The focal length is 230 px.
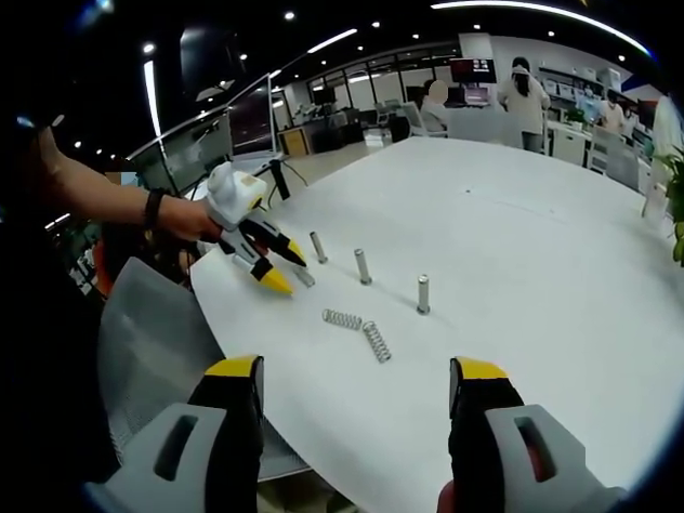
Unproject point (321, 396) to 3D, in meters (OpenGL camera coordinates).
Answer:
(-0.023, -0.151, -0.214)

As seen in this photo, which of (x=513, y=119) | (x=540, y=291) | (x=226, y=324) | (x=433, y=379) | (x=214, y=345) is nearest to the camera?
(x=433, y=379)

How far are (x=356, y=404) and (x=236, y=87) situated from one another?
21.292 feet

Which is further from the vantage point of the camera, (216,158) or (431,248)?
(216,158)

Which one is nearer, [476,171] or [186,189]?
[476,171]

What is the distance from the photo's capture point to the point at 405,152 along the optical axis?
852 millimetres

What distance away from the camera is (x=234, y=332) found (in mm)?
317

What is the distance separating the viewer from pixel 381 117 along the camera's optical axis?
465.8cm

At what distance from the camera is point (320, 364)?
247 mm

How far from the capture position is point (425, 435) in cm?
15.4

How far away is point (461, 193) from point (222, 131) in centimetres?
626.8

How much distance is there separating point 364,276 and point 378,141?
497.1 centimetres

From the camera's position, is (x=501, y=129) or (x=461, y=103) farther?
(x=461, y=103)

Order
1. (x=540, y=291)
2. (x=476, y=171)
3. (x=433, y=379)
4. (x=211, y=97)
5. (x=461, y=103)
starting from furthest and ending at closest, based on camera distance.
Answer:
(x=211, y=97) > (x=461, y=103) > (x=476, y=171) > (x=540, y=291) > (x=433, y=379)

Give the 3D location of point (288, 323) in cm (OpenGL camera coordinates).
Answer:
(-7.6, -9.4, -30.9)

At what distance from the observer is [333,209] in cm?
55.5

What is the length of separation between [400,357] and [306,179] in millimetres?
3439

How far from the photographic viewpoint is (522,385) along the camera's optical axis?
152mm

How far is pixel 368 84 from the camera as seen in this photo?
14.725ft

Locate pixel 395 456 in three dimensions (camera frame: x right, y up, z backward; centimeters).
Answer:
(4.6, -18.2, -14.6)

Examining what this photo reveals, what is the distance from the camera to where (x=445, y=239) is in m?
0.365

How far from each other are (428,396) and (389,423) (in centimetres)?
4.7

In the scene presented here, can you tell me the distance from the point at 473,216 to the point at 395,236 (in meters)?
0.168
